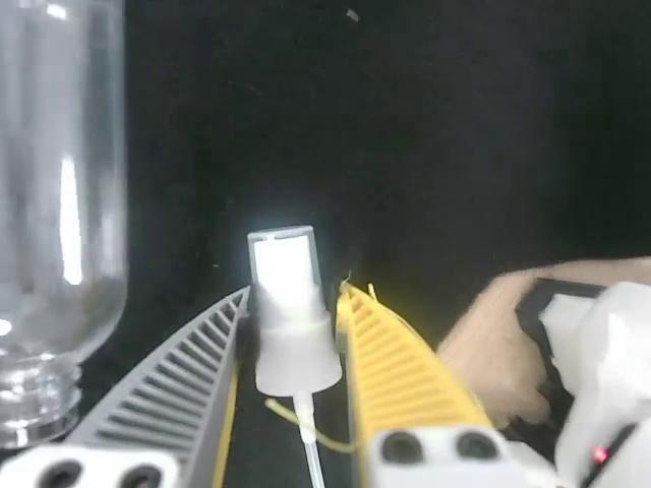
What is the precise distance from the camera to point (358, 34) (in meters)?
0.145

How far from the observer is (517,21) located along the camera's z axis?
0.149 m

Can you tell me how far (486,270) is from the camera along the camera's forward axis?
15.0cm

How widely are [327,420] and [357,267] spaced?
49mm

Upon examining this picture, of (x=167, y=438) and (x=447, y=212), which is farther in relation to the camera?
(x=447, y=212)

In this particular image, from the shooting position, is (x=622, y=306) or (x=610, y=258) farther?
(x=610, y=258)

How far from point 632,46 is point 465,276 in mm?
94

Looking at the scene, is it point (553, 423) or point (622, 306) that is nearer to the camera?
point (622, 306)

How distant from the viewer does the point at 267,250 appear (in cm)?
11.4

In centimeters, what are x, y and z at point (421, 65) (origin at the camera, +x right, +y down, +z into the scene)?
(3.4, -5.5, 14.7)

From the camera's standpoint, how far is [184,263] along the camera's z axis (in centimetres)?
14.0

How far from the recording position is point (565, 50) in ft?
0.494

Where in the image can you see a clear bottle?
[57,203]

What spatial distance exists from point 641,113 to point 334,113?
4.02 inches

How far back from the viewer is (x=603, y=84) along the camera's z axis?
0.151 m

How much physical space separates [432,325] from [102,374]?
10.2 cm

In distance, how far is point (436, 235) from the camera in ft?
0.486

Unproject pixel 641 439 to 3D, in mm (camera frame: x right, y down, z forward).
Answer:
(81, 50, 114)
